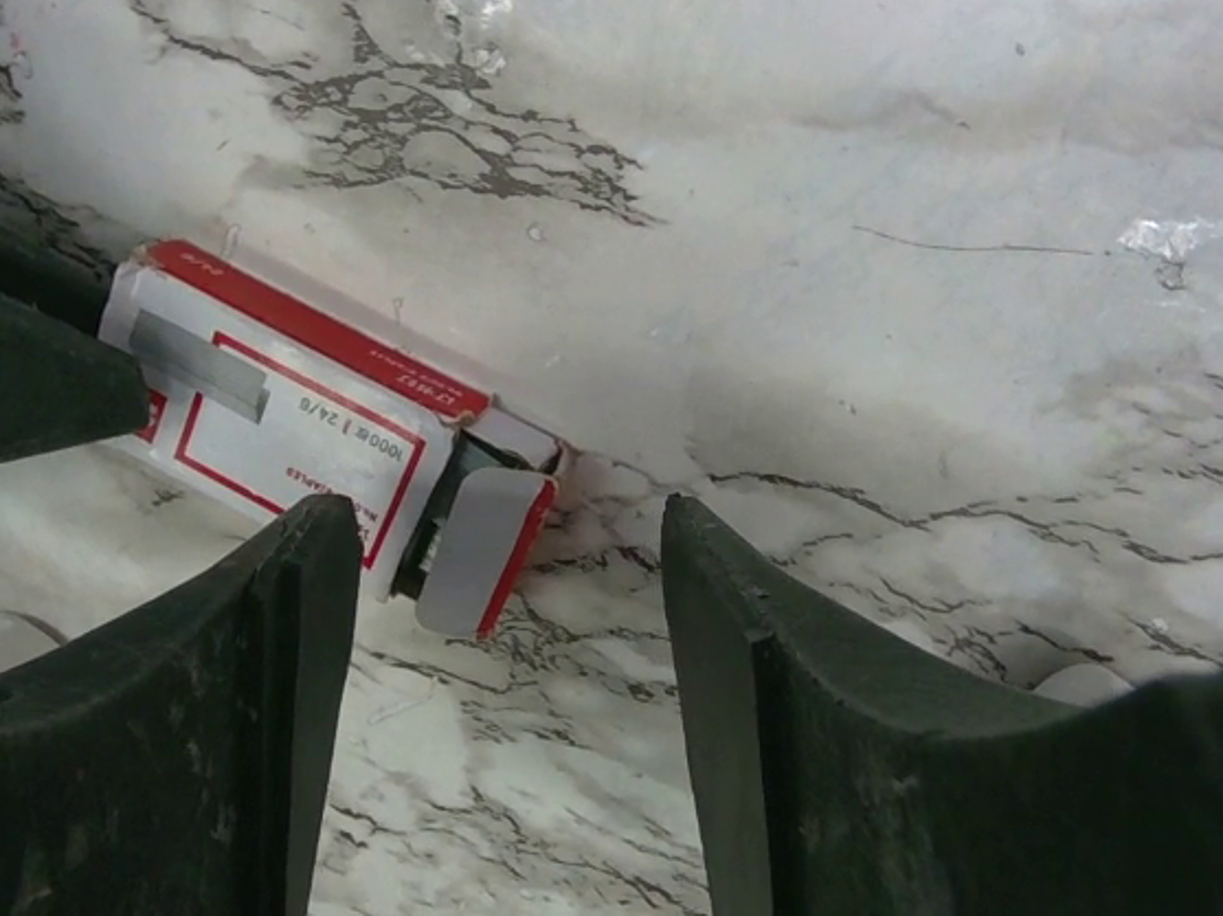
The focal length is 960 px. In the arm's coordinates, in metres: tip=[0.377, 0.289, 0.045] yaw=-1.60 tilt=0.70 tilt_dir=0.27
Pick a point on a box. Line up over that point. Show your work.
Box: at (310, 405)
Going straight down, the gripper lands at: (531, 486)
Gap right in the picture ≈ -0.038 m
Gap up in the picture ≈ 0.013 m
Picture right, in the arm's axes = (cos(yaw), sin(yaw)) = (cos(-1.60), sin(-1.60)) = (-0.029, -1.000)
Picture up, in the arm's axes = (-sin(yaw), cos(yaw)) = (1.000, -0.029)
Move = gap right × picture right + gap up × picture up = -0.038 × (-0.029, -1.000) + 0.013 × (1.000, -0.029) = (0.014, 0.038) m
Goal = tip + move = (0.377, 0.289) + (0.014, 0.038) = (0.391, 0.327) m
Length of the move = √(0.014² + 0.038²) = 0.040 m
Lined up to begin with (within 0.02 m)? 0.040 ≥ 0.02, so no
